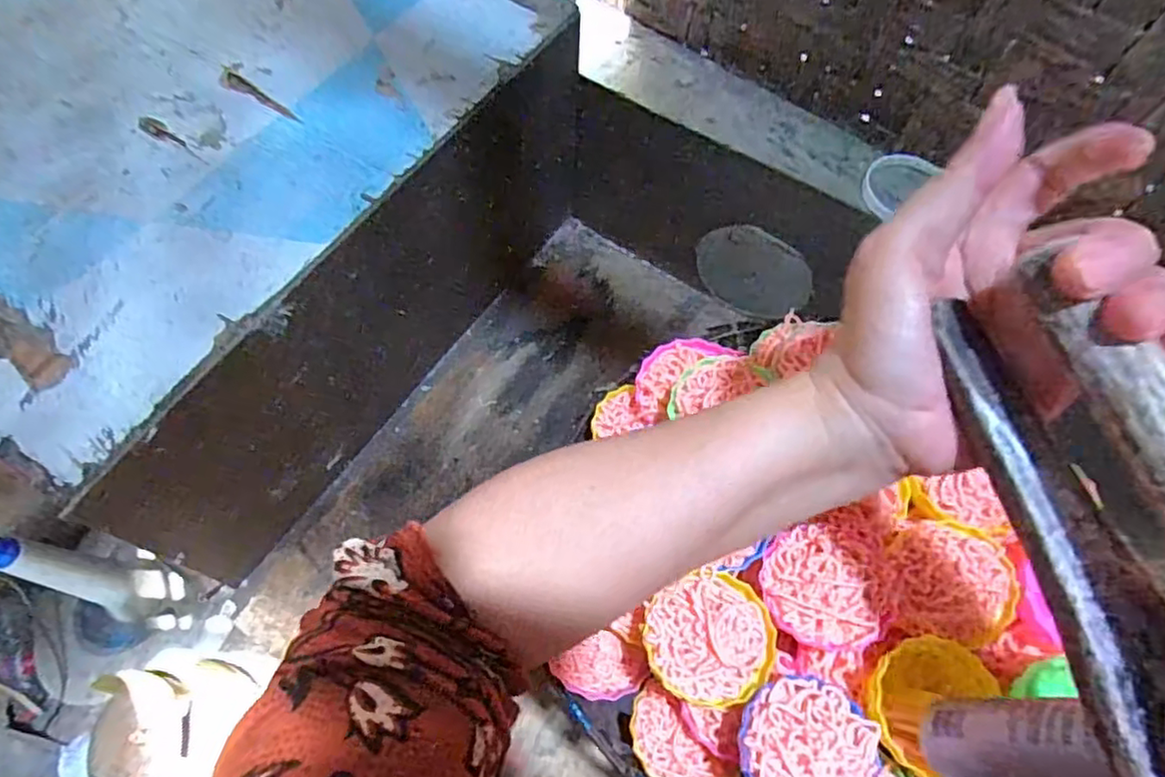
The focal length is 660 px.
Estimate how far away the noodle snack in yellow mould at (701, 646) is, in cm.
30.2
